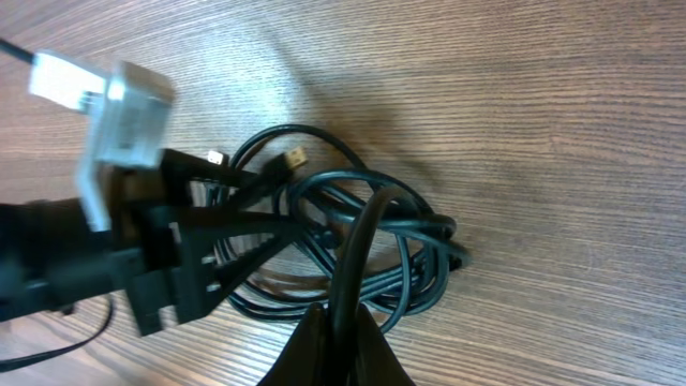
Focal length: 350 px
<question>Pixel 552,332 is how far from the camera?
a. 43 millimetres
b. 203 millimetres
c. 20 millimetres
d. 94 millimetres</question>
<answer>b</answer>
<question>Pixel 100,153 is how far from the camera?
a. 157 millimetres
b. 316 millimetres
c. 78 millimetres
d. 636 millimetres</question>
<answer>a</answer>
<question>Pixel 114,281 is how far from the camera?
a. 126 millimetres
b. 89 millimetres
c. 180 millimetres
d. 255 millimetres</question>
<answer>c</answer>
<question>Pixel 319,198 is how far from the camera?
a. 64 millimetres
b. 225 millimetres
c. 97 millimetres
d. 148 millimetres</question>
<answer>b</answer>
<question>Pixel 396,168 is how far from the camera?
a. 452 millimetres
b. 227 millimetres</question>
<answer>b</answer>
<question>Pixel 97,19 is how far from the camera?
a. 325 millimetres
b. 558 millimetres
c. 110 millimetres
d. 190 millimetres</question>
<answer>a</answer>
